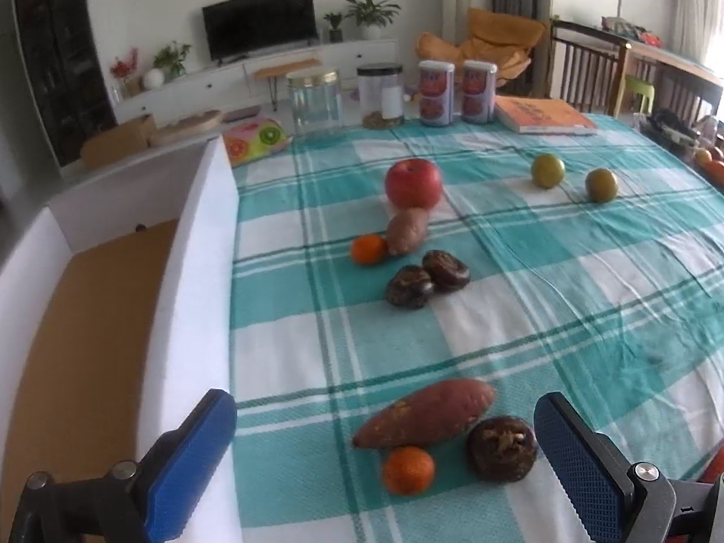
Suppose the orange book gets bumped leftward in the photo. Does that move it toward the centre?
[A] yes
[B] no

A

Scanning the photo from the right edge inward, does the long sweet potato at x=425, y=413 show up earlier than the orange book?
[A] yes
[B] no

B

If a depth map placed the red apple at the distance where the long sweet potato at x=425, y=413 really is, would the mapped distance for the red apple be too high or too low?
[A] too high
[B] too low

B

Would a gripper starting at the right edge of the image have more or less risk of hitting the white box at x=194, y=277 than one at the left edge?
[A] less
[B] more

A

